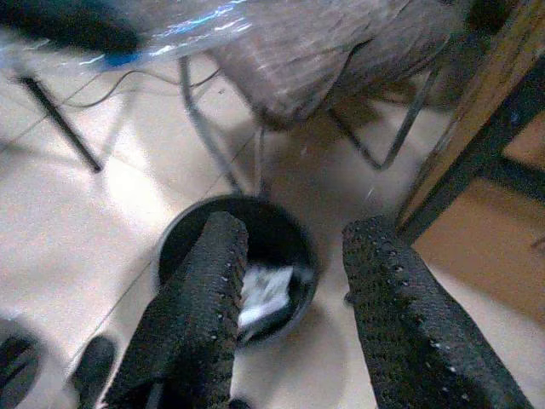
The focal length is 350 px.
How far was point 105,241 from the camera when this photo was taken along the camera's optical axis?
2.550 ft

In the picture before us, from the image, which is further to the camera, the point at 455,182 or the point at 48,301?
the point at 48,301

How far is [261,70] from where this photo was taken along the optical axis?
0.465 meters

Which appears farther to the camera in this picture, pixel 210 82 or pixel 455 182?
pixel 210 82

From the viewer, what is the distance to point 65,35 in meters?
0.150

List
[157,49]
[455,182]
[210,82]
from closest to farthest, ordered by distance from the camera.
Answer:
[157,49], [455,182], [210,82]

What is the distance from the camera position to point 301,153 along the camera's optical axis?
0.902 metres

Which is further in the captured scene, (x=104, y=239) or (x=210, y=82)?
(x=210, y=82)

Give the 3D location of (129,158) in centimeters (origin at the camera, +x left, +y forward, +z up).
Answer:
(36.3, 88.1, 11.0)

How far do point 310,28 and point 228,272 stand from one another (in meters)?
0.515

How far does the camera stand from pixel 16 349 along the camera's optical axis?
1.132 ft

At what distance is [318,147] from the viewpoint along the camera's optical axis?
91.3cm

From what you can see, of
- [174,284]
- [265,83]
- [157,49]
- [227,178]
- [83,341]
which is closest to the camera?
[174,284]

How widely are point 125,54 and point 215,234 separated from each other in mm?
132

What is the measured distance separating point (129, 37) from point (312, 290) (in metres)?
0.410

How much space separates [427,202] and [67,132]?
727mm

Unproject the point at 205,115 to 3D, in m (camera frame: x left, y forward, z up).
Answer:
(0.180, 0.950, 0.236)

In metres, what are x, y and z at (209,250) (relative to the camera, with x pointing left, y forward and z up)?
(0.014, 0.077, -0.011)

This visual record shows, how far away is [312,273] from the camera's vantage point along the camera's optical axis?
1.669ft

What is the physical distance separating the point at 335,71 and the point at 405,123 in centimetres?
37.1

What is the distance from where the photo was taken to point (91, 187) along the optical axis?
84.2 cm

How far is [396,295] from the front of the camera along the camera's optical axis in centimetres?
6.6

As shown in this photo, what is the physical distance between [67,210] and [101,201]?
0.078m
